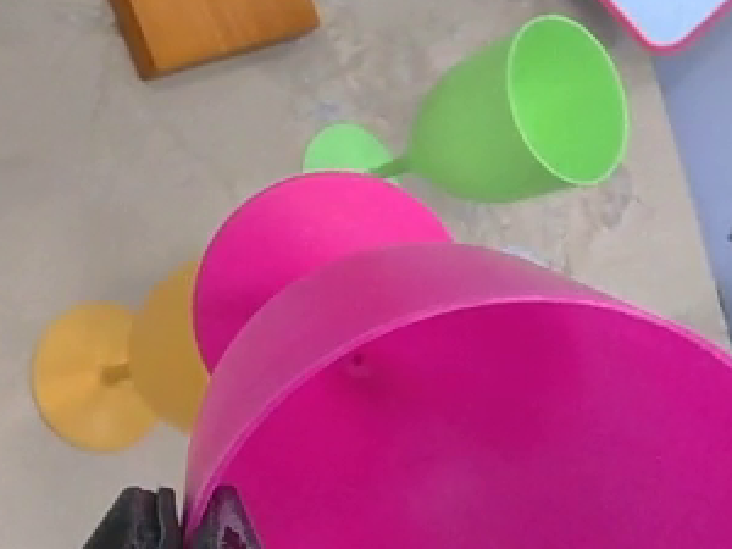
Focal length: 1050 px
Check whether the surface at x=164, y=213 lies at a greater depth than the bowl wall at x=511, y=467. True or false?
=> true
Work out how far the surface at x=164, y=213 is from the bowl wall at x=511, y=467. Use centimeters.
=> The distance is about 39.9 cm.
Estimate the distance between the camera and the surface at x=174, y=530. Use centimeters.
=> Looks like 12.0 cm.
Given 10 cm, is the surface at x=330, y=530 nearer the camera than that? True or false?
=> false
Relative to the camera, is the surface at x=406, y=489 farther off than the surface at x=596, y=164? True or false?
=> false
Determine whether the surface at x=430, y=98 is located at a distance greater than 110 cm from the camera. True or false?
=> false
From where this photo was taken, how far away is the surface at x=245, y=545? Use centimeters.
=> Depth: 11.3 cm.
